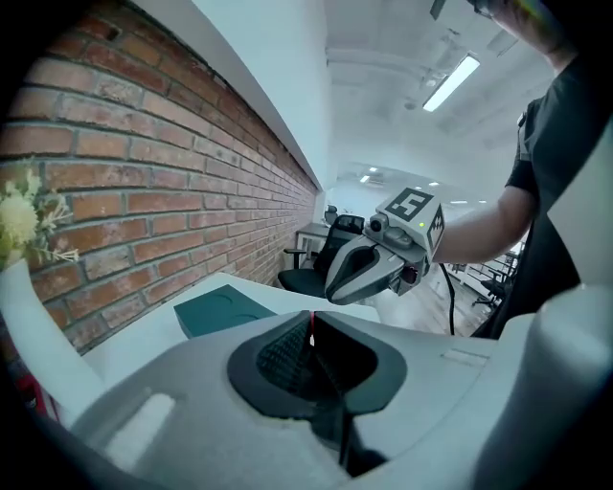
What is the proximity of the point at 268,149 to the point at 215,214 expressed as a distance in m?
0.52

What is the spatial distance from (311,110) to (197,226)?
112.8cm

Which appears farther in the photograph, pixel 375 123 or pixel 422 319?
pixel 375 123

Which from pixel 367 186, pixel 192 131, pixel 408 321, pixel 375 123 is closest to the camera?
pixel 192 131

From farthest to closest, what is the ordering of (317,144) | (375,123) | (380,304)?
(375,123), (380,304), (317,144)

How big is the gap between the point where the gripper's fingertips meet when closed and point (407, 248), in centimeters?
13.8

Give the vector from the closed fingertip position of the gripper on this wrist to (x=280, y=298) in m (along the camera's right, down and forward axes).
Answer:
(-0.100, 0.131, 0.335)

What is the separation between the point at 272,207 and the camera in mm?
964

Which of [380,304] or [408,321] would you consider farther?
[380,304]

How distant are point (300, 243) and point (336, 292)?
161.8cm

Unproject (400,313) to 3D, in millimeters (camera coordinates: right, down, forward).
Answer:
(1284, 1012, 1698)

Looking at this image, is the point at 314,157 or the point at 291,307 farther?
the point at 314,157

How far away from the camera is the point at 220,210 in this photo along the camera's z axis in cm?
49.9

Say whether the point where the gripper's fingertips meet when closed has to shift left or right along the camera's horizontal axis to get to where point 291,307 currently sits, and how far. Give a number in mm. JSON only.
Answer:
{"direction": "left", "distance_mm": 59}

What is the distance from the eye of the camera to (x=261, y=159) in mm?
693

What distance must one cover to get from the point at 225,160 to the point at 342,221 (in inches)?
49.68

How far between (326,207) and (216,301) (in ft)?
10.27

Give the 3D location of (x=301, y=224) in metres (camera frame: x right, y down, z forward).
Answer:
(-0.102, -0.228, 1.940)

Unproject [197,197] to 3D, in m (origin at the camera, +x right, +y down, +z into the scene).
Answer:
(-0.351, -0.138, 0.382)

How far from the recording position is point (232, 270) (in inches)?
24.61

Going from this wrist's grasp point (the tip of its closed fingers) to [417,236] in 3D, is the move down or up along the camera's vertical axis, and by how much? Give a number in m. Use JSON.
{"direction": "up", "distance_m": 0.059}

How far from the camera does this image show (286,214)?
1286 mm

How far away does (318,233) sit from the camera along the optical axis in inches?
66.66

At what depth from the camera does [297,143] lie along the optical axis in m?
0.78

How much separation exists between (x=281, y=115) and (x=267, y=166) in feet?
1.05

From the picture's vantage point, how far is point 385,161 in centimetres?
246.3

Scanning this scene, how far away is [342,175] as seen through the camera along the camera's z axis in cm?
378.9
